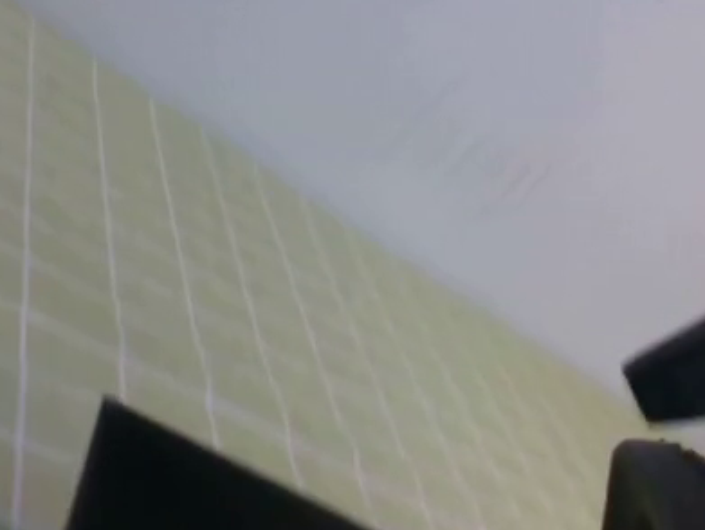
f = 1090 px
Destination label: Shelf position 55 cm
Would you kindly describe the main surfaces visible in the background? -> A pale yellow-green surface with white lines, beside a plain greyish one
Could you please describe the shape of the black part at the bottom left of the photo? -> It is angular, with a pointed corner at the top and straight edges.
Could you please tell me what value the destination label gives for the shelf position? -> The label gives a shelf position of 55 cm.
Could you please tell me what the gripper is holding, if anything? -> The gripper doesn't appear to be holding anything.
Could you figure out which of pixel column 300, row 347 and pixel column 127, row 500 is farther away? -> pixel column 300, row 347
